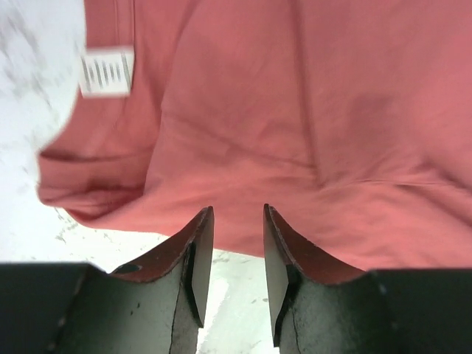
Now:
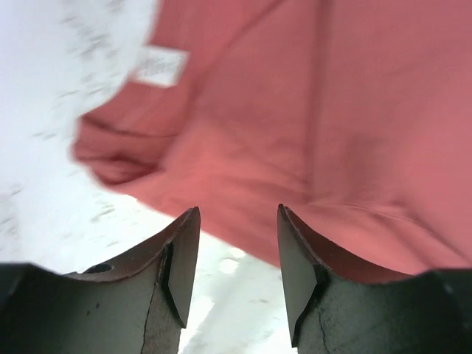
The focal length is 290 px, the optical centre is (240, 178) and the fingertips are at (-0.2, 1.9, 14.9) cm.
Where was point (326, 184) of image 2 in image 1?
[335, 163]
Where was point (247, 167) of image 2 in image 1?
[239, 166]
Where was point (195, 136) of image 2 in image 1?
[171, 144]
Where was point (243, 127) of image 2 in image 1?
[223, 122]
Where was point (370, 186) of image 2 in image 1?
[389, 155]
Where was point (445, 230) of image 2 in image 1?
out of view
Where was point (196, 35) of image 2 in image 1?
[141, 22]
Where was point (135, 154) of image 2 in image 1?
[111, 180]
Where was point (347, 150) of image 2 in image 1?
[353, 119]
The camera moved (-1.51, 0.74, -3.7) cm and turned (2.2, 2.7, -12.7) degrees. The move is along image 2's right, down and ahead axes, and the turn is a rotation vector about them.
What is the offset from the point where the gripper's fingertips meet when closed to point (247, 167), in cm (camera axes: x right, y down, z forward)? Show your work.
Match in image 1: (239, 166)
Lens distortion: small
With the camera's turn undone = (239, 166) rotated by (-2.2, -2.7, 12.7) degrees = (227, 176)
Shift in x = 227 − 247 = -20 px
Pixels from centre = 227 − 240 = -13 px
Depth = (focal length × move right − pixels from centre × move ahead) ÷ shift = (290 × (-1.51) − (-13) × (-3.7)) ÷ (-20) = (-437.9 − 48.1) ÷ (-20) = -486 ÷ (-20) = 24.3 cm
Right of the camera = (x − centre x) × depth ÷ focal length = (247 − 240) × 24.3 ÷ 290 = 0.6 cm
Down from the camera = (y − centre y) × depth ÷ focal length = (167 − 178) × 24.3 ÷ 290 = -0.9 cm
Offset = (right, down, depth) − fingertips = (0.6, -0.9, 24.3) − (-0.2, 1.9, 14.9) = (0.8, -2.8, 9.4) cm
Would closing now pinch that exact spot? no
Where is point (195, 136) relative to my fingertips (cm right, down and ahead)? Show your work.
Match in image 1: (171, 144)
Lens distortion: small
With the camera's turn undone = (171, 144) rotated by (-2.2, -2.7, 12.7) degrees = (165, 139)
Shift in x = 165 − 195 = -30 px
Pixels from centre = 165 − 240 = -75 px
Depth = (focal length × move right − pixels from centre × move ahead) ÷ shift = (290 × (-1.51) − (-75) × (-3.7)) ÷ (-30) = (-437.9 − 277.5) ÷ (-30) = -715.4 ÷ (-30) = 23.8 cm
Right of the camera = (x − centre x) × depth ÷ focal length = (195 − 240) × 23.8 ÷ 290 = -3.7 cm
Down from the camera = (y − centre y) × depth ÷ focal length = (136 − 178) × 23.8 ÷ 290 = -3.4 cm
Offset = (right, down, depth) − fingertips = (-3.7, -3.4, 23.8) − (-0.2, 1.9, 14.9) = (-3.5, -5.3, 8.9) cm
Would closing now pinch that exact spot? no
